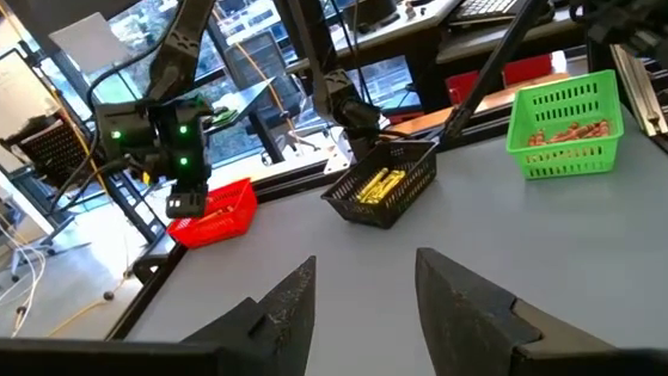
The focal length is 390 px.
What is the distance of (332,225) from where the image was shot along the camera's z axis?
59.1cm

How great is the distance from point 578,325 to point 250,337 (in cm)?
34.1

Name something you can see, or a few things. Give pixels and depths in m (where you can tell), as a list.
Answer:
- black tray [385,186]
- red tray [218,214]
- green tray [564,121]: 0.545 m

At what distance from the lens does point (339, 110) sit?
2.042ft

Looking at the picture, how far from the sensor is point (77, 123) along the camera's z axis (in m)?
2.102

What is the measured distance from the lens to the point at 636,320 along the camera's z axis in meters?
0.299

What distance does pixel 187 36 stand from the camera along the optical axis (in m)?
0.502

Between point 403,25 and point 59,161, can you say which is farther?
point 59,161

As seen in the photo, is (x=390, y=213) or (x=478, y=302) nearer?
(x=478, y=302)

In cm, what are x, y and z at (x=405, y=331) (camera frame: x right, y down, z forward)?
(7.0, 14.0, 37.5)

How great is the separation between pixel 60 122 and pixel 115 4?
151.3 cm

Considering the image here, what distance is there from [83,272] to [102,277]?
0.408m

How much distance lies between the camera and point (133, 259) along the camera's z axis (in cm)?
299.8

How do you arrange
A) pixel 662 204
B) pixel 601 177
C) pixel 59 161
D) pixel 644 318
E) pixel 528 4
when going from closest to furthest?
pixel 644 318
pixel 662 204
pixel 601 177
pixel 528 4
pixel 59 161

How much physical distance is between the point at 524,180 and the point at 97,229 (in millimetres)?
4066

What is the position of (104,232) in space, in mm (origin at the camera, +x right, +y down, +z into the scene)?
(-2204, 424, 3606)

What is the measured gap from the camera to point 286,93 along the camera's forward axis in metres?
2.909

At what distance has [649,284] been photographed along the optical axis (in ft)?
1.045
